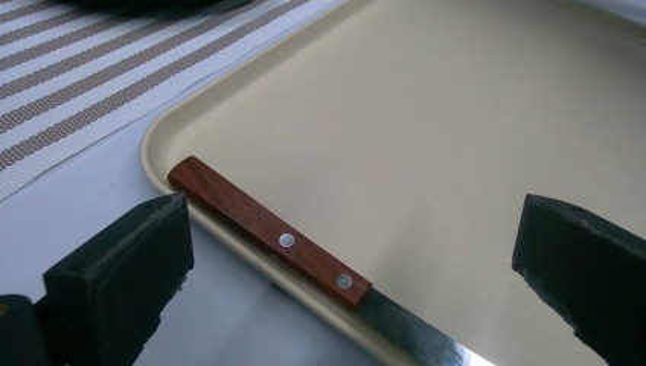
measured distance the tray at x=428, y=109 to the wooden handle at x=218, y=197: 0.14 meters
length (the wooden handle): 0.10 meters
